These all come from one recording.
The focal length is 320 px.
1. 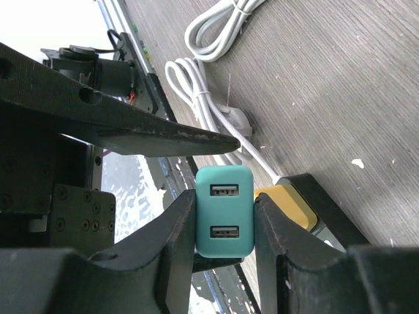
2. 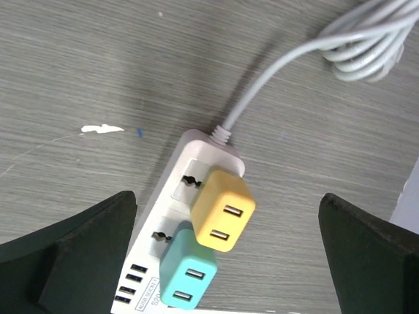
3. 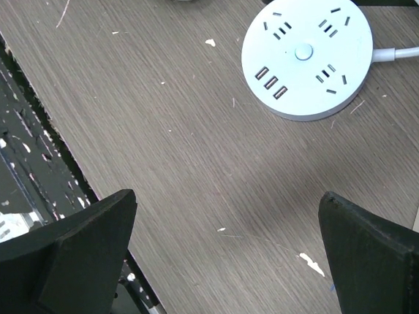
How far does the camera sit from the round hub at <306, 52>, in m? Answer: Approx. 0.257 m
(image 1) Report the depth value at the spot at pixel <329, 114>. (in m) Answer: Approx. 0.259 m
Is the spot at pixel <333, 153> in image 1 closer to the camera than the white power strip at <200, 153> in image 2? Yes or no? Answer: No
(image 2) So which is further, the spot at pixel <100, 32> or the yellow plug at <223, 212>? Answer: The spot at pixel <100, 32>
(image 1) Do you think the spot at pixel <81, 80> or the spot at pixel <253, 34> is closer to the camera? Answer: The spot at pixel <253, 34>
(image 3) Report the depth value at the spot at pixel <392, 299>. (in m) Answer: Approx. 0.078 m
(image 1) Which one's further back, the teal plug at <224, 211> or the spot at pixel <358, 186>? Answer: The spot at pixel <358, 186>
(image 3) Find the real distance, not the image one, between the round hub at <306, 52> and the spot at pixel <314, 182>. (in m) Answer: Approx. 0.115 m
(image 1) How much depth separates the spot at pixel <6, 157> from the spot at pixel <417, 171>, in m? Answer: Approx. 0.075 m
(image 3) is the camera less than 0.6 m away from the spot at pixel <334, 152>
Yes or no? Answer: Yes
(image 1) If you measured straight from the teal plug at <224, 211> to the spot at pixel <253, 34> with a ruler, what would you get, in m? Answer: Approx. 0.250 m
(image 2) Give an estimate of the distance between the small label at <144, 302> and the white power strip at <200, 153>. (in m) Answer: Approx. 0.130 m
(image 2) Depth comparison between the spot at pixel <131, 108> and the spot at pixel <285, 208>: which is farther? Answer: The spot at pixel <285, 208>
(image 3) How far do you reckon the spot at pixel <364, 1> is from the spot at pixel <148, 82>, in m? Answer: Approx. 0.216 m
